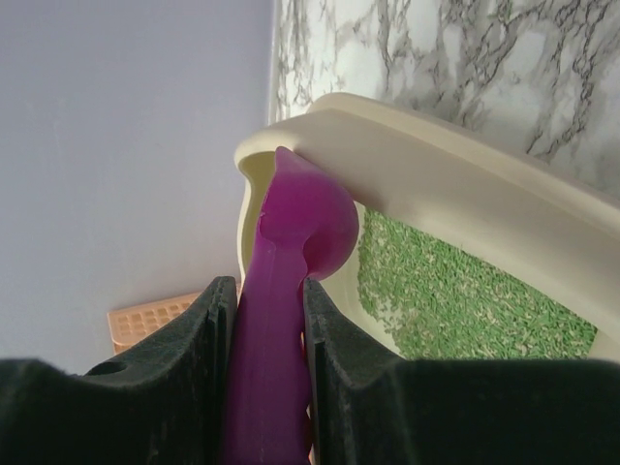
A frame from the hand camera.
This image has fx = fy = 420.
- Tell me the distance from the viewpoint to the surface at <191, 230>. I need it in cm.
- 68.8 centimetres
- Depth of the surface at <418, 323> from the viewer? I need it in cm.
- 41.7 centimetres
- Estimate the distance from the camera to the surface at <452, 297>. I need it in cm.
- 37.1 centimetres
